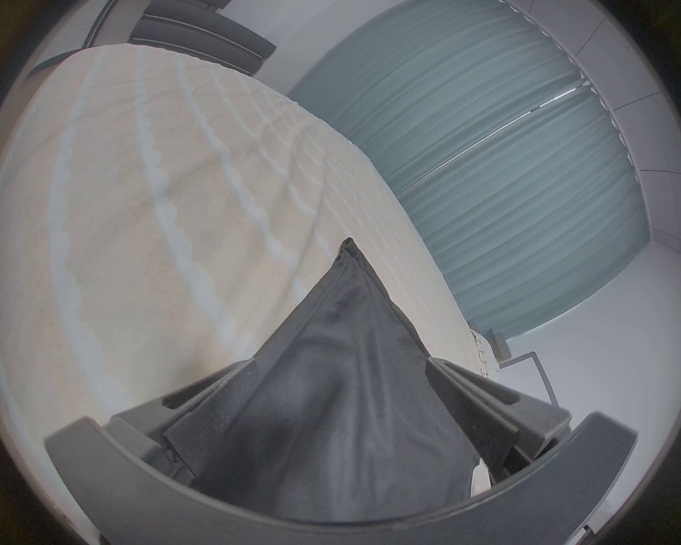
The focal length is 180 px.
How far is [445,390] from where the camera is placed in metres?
0.070

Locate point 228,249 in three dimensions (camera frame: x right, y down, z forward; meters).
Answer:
(-0.083, -0.017, 0.124)

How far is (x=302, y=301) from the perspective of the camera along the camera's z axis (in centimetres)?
15.4

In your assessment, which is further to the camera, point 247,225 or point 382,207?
point 382,207

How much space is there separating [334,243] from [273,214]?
9.4 cm

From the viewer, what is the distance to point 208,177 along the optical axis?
5.18 inches

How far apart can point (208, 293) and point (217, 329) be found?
2.4 centimetres

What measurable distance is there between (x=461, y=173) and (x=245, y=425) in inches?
66.09

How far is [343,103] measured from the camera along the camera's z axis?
1.317 meters

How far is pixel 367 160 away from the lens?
106.3 centimetres

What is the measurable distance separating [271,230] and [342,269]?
9.6 cm

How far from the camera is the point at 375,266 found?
31.5 cm

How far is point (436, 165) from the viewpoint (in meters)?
1.206

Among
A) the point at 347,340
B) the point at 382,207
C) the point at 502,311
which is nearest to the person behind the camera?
the point at 347,340

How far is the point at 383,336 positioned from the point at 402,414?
3.79 inches

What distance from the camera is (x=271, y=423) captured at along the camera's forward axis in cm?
8.6

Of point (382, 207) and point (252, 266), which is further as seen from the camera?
point (382, 207)

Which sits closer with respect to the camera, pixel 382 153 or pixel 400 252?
pixel 400 252

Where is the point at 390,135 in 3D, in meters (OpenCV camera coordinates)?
(0.414, -1.128, 1.268)

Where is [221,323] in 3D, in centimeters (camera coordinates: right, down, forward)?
(-7.3, 3.1, 10.0)

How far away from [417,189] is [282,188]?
1429 mm

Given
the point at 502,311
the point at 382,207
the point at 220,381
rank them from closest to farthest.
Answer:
the point at 220,381 → the point at 382,207 → the point at 502,311

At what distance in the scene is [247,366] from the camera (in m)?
0.083
